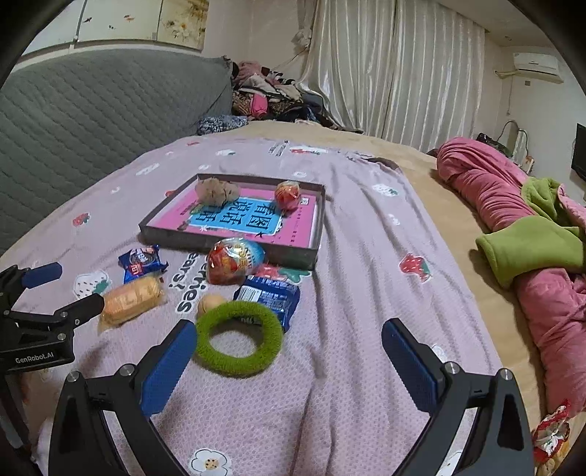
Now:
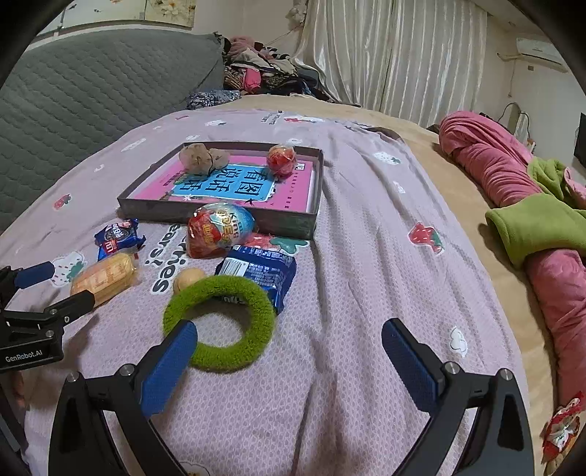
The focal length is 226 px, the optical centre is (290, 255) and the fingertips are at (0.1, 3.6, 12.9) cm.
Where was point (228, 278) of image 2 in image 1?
[245, 303]
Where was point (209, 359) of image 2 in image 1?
[230, 366]
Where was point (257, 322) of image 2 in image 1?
[269, 338]
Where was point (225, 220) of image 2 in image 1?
[241, 254]
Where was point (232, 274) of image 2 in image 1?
[248, 300]
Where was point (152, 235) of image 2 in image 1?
[173, 261]
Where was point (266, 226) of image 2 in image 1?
[275, 258]
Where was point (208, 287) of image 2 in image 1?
[229, 310]
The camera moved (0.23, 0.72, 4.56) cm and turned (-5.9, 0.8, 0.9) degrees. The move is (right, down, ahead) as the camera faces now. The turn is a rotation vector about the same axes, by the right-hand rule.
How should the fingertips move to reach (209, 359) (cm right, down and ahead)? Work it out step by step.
Same point in image 1: (230, 366)
Lens distortion: too large to triangulate
Estimated depth: about 13.4 cm
Right of the camera: about -5.5 cm
Down from the camera: about 7.0 cm
From the fingertips = (right, down, depth) - fingertips = (-5.5, 7.0, 13.4) - (0.1, 3.6, 12.9) = (-5.6, 3.4, 0.5) cm
Is that point where the fingertips would close? no
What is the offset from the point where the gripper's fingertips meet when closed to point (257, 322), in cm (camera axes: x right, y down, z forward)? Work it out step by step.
Same point in image 1: (269, 338)
Lens distortion: small
With the camera's turn undone = (269, 338) rotated by (5.9, -0.8, -0.9) degrees = (268, 313)
Shift in x = 268 - 257 = 11 px
Pixels from centre = 268 - 290 = -22 px
Depth = (focal length * move right - pixels from centre * move ahead) / shift = (226 * 0.23 - (-22) * 4.56) / 11 = (51.98 - (-100.32)) / 11 = 152.3 / 11 = 13.8 cm
Right of the camera = (x - centre x) * depth / focal length = (257 - 290) * 13.8 / 226 = -2.0 cm
Down from the camera = (y - centre y) * depth / focal length = (322 - 255) * 13.8 / 226 = 4.1 cm
From the fingertips = (right, down, depth) - fingertips = (-2.0, 4.1, 13.8) - (0.1, 3.6, 12.9) = (-2.1, 0.5, 0.9) cm
Is that point where the fingertips would close? maybe
